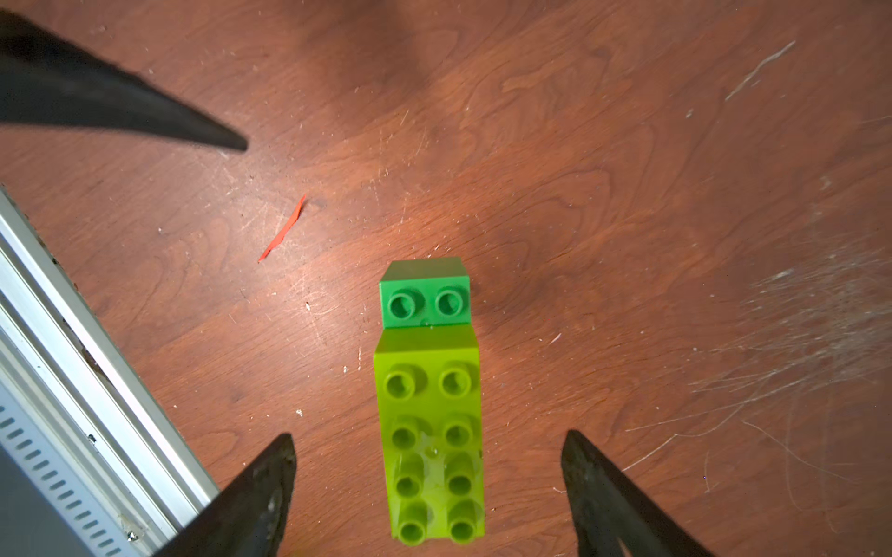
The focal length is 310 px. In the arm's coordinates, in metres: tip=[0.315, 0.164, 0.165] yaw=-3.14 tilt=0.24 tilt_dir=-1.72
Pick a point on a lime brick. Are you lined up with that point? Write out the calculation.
Lime brick: at (429, 449)
Where the gripper would land: (432, 439)
Gap right in the picture: about -0.001 m
Gap up in the picture: about -0.004 m
Picture right, in the arm's axes = (cos(yaw), sin(yaw)) = (cos(-3.14), sin(-3.14)) = (-1.000, -0.002)
Picture up, in the arm's axes = (-sin(yaw), cos(yaw)) = (0.002, -1.000)
Move = gap right * picture right + gap up * picture up = -0.001 * (-1.000, -0.002) + (-0.004) * (0.002, -1.000) = (0.001, 0.004) m
New position = tip + move = (0.315, 0.164) + (0.001, 0.004) = (0.316, 0.168) m
Length of the move = sqrt(0.001^2 + 0.004^2) = 0.004 m
Lined up (within 0.02 m)? 0.004 < 0.02, so yes
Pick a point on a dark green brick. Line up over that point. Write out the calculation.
Dark green brick: at (425, 300)
Where the gripper would land: (432, 439)
Gap right in the picture: about -0.002 m
Gap up in the picture: about 0.037 m
Picture right, in the arm's axes = (cos(yaw), sin(yaw)) = (cos(-3.14), sin(-3.14)) = (-1.000, -0.002)
Picture up, in the arm's axes = (-sin(yaw), cos(yaw)) = (0.002, -1.000)
Move = gap right * picture right + gap up * picture up = -0.002 * (-1.000, -0.002) + 0.037 * (0.002, -1.000) = (0.002, -0.037) m
New position = tip + move = (0.315, 0.164) + (0.002, -0.037) = (0.317, 0.127) m
Length of the move = sqrt(0.002^2 + (-0.037)^2) = 0.037 m
Lined up before the move (within 0.02 m)? 0.037 >= 0.02, so no
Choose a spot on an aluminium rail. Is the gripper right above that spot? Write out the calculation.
Aluminium rail: at (72, 361)
Where the gripper would land: (432, 439)
Gap right in the picture: about -0.293 m
Gap up in the picture: about -0.057 m (measured parallel to the ground, though from here the point appears above the landing spot)
Picture right, in the arm's axes = (cos(yaw), sin(yaw)) = (cos(-3.14), sin(-3.14)) = (-1.000, -0.002)
Picture up, in the arm's axes = (-sin(yaw), cos(yaw)) = (0.002, -1.000)
Move = gap right * picture right + gap up * picture up = -0.293 * (-1.000, -0.002) + (-0.057) * (0.002, -1.000) = (0.293, 0.058) m
New position = tip + move = (0.315, 0.164) + (0.293, 0.058) = (0.608, 0.222) m
Length of the move = sqrt(0.293^2 + 0.058^2) = 0.299 m
Lined up (within 0.02 m)? 0.299 >= 0.02, so no
